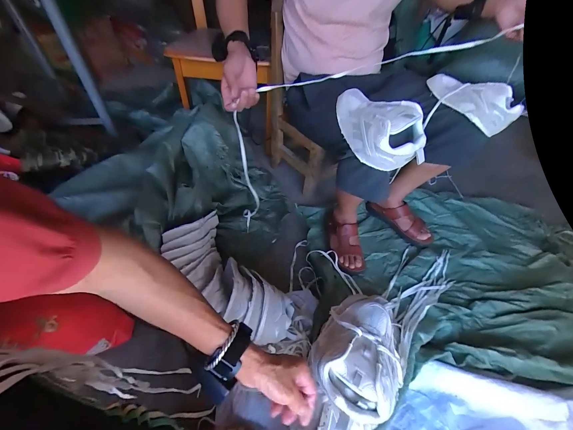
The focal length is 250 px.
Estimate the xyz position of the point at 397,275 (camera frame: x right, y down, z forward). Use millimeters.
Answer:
(385, 209, 849)

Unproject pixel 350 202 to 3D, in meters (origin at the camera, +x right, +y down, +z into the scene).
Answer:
(0.234, -0.045, 0.901)

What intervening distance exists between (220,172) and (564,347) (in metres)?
1.31

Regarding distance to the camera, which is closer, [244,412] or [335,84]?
[244,412]

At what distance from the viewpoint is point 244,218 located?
103.6 cm

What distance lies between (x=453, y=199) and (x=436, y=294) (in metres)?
0.64

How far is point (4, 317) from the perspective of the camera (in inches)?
17.56

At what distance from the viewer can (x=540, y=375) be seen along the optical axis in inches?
24.84

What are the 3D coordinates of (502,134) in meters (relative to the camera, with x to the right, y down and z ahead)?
(1.126, -0.419, 1.281)

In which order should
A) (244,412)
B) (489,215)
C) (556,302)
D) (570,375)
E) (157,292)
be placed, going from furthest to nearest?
(489,215), (556,302), (570,375), (244,412), (157,292)

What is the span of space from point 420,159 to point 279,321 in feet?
1.62

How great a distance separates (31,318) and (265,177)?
38.22 inches

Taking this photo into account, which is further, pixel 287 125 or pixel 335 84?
pixel 287 125

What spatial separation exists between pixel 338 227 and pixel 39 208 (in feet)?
2.71

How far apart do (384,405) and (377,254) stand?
57.8 cm

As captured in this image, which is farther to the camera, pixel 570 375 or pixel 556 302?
pixel 556 302

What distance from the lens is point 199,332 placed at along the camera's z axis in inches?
11.44

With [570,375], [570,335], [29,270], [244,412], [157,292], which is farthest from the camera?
[570,335]

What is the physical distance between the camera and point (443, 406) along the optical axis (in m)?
0.60

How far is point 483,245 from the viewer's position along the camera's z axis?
3.244ft

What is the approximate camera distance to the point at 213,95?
2244 millimetres

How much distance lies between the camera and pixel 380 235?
1012 mm

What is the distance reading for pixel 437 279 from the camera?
842 mm
